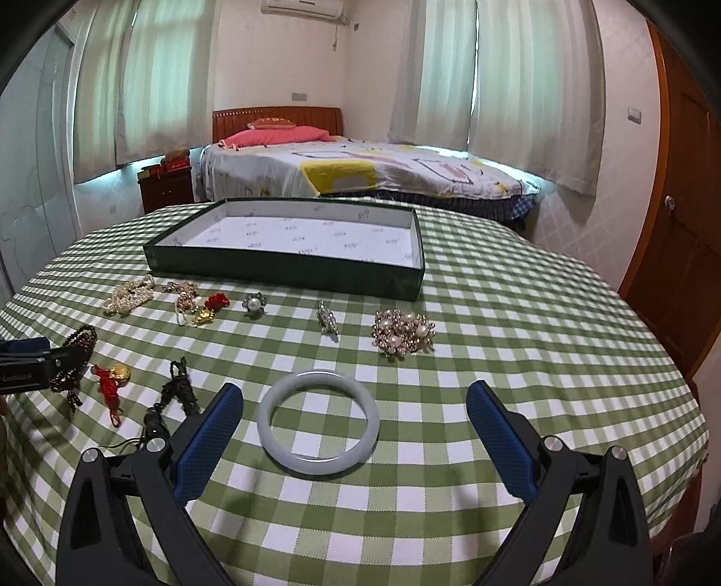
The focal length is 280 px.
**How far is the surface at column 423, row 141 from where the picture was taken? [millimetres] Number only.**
1729

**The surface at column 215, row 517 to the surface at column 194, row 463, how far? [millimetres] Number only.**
66

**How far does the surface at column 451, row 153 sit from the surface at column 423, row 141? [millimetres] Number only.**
241

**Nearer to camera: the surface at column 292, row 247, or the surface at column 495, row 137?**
surface at column 292, row 247

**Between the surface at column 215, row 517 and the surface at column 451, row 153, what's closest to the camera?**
surface at column 215, row 517

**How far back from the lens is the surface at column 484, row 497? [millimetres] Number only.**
108

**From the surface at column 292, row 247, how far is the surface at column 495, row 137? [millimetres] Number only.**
1675

